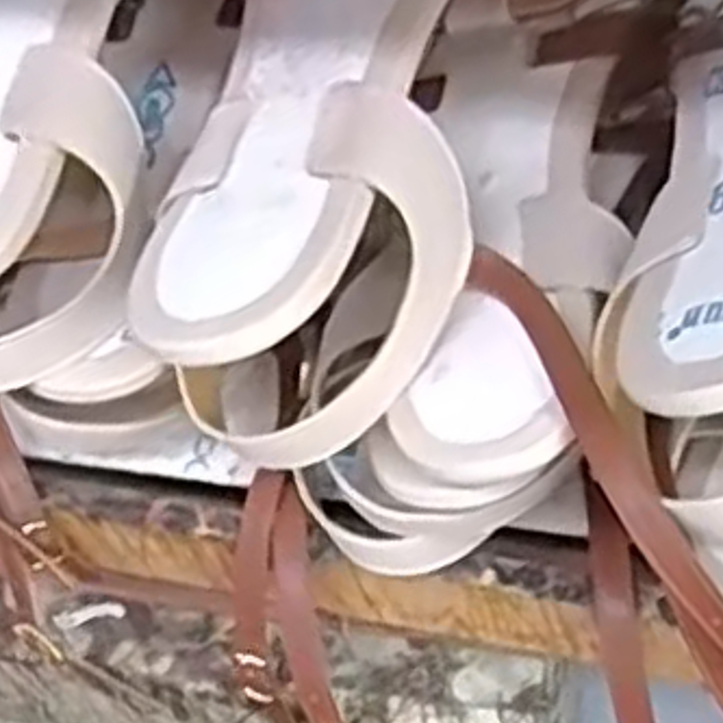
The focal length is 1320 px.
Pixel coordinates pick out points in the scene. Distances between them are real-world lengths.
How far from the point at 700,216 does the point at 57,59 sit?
173 mm

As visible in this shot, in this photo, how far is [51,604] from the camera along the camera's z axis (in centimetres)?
44.9

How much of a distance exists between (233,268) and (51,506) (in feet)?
0.430

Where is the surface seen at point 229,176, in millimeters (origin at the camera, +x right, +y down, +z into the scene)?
(-32, -44, 330)

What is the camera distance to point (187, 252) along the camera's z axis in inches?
12.55

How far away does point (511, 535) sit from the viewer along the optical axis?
37.1cm

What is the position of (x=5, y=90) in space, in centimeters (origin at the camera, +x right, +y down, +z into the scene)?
(-9.2, -7.0, 36.3)

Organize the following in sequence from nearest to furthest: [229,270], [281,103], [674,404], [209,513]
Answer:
[674,404], [229,270], [281,103], [209,513]

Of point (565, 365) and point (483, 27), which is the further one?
point (483, 27)

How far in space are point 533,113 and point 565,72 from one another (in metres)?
0.015

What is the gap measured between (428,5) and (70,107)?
9.5 centimetres

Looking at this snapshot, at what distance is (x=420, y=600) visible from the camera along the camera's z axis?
381 mm

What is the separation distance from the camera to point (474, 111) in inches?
14.85

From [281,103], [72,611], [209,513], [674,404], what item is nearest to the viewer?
[674,404]

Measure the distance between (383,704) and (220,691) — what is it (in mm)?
54

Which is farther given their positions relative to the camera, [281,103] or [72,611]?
[72,611]

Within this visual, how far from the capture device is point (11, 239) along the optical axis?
0.332m

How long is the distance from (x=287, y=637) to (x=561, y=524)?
0.094m

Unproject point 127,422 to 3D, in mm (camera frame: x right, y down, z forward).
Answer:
(-67, 18, 387)

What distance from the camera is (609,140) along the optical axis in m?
0.397

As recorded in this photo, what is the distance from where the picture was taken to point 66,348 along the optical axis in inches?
13.90

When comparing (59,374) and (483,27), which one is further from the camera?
(483,27)

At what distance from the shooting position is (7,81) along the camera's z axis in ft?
1.191
